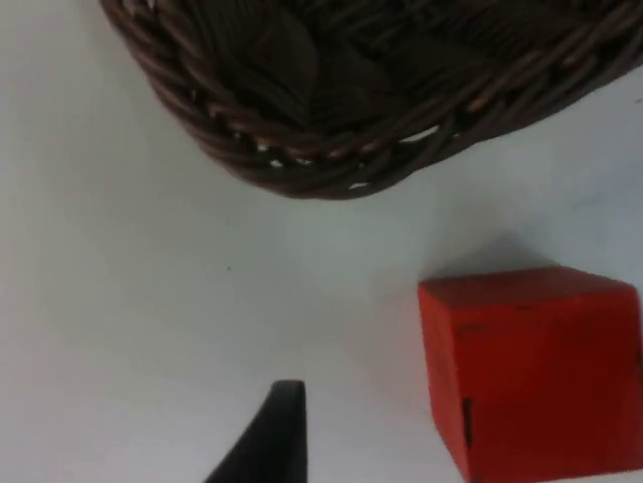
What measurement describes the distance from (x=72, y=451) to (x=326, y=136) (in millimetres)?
141

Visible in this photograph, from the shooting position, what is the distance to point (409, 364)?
206 mm

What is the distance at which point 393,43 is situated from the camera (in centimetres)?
18.3

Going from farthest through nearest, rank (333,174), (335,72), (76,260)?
(76,260), (335,72), (333,174)

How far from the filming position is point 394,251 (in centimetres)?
20.3

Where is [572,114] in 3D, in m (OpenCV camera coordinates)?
(0.080, -0.045, 0.202)

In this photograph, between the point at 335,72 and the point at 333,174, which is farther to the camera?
the point at 335,72

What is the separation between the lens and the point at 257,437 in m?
0.090

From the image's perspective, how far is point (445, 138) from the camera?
142 millimetres

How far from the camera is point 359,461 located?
0.209m

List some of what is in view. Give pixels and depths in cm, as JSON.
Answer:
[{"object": "red cube", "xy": [531, 374], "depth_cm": 15.8}]

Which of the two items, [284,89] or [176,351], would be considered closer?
[284,89]

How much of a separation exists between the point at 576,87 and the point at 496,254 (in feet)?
0.240

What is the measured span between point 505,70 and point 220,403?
13.6cm

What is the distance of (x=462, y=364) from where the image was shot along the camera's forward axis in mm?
159

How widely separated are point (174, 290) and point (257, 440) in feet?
0.397

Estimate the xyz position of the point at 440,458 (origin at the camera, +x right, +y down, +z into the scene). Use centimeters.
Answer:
(3.9, 6.9, 20.9)

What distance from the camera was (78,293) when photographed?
0.663ft
